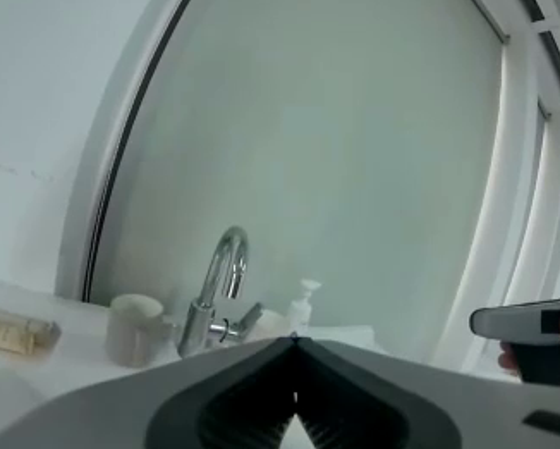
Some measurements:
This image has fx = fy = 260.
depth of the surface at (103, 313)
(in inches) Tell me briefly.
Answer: Relative to the camera, the surface at (103, 313) sits at a depth of 15.9in.
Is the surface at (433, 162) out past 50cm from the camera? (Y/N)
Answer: Y
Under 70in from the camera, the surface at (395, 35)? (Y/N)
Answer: Y
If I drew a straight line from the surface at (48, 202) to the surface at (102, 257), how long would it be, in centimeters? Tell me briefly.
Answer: Measured point to point, the surface at (48, 202) and the surface at (102, 257) are 20.5cm apart.
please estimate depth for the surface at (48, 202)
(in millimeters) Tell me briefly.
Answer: The surface at (48, 202) lies at roughly 350mm from the camera.
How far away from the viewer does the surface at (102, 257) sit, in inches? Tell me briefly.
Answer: In camera coordinates, the surface at (102, 257) has a depth of 20.5in.
